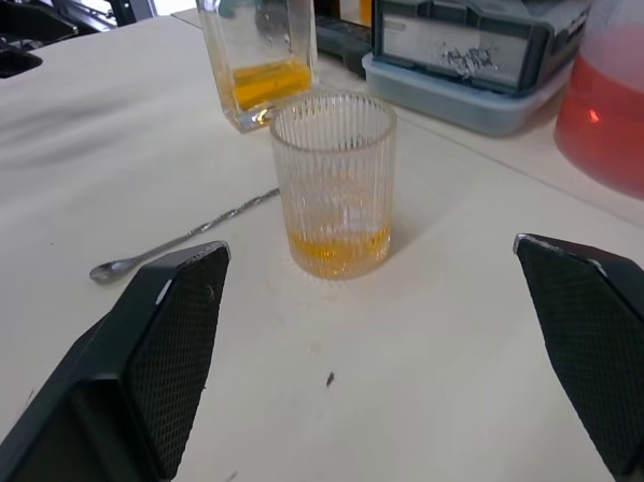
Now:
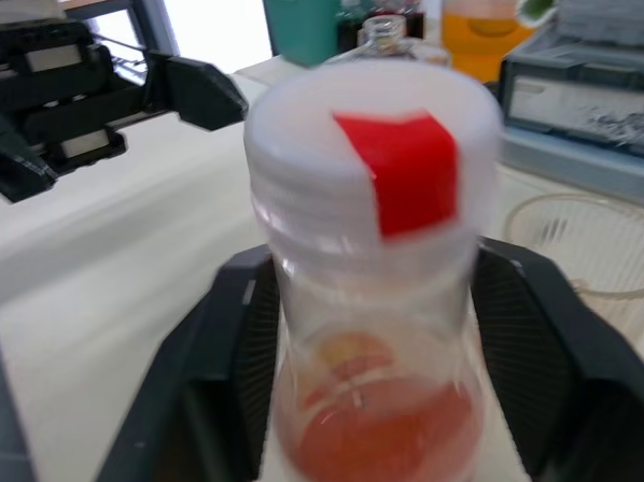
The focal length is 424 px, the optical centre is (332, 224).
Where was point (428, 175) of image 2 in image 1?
moved
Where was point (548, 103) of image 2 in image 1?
[409, 40]
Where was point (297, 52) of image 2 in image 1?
out of view
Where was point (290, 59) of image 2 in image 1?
hidden
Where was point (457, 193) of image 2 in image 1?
moved
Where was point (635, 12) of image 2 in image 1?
out of view
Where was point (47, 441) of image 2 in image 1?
out of view
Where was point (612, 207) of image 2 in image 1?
[373, 103]
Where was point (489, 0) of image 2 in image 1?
out of view
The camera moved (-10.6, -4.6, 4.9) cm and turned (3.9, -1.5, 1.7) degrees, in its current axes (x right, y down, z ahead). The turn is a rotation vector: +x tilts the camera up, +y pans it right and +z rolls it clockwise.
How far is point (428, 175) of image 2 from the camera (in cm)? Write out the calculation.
Match in image 1: it moved, so can't triangulate
Estimated depth ≈ 6.1 cm
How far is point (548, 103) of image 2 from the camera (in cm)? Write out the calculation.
Match in image 1: (409, 40)
Lens distortion: small
Corrected for the turn = (409, 40) rotated by (-3.9, 1.5, -1.7) degrees = (413, 70)
Disparity in x = 413 - 548 = -135 px
Pixels from centre = 413 - 332 = 81 px
Depth = (focal length * move right - pixels from centre * move ahead) / disparity = (424 * (-10.6) - 81 * 4.9) / (-135) = (-4494.4 - 396.9) / (-135) = -4891.3 / (-135) = 36.2 cm
